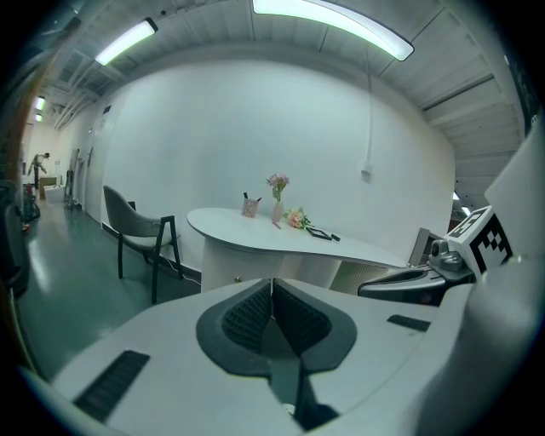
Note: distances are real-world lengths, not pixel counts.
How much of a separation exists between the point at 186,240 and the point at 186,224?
0.154 metres

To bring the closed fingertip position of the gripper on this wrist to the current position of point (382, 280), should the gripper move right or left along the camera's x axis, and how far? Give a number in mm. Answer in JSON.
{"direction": "right", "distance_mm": 144}

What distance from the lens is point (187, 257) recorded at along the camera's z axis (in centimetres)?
104.8

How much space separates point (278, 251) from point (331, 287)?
67.0cm

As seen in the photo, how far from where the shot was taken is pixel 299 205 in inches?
38.66

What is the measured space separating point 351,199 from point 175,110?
1830 millimetres

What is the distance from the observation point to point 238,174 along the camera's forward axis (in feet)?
3.116

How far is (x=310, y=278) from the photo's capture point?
1.079m

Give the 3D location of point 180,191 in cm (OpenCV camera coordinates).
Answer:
(-78.6, -21.0, 96.8)

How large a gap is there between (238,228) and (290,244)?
214 mm

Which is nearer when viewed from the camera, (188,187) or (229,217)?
(229,217)

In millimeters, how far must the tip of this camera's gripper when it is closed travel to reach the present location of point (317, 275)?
1156

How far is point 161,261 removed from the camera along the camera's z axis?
3.568 feet

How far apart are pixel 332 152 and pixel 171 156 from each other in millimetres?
1393

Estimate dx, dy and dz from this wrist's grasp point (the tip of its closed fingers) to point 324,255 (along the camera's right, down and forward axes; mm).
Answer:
(187, 96, 344)

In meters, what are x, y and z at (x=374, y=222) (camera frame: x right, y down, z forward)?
(0.940, 0.067, 1.007)

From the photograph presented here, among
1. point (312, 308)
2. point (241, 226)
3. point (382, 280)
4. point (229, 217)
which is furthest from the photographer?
point (229, 217)

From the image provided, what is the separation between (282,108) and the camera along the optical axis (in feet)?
2.872

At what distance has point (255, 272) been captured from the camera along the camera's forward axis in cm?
46.9

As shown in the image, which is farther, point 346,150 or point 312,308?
point 346,150

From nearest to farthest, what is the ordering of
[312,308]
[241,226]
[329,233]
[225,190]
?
1. [312,308]
2. [241,226]
3. [329,233]
4. [225,190]

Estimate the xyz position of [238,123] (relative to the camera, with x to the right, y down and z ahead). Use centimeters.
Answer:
(-27.5, -73.9, 89.3)

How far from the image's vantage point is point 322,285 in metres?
1.095

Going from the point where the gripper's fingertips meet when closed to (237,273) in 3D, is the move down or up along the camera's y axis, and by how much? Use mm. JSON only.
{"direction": "down", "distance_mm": 165}

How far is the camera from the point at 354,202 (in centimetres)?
98.1

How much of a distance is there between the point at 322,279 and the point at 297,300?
123.5 centimetres
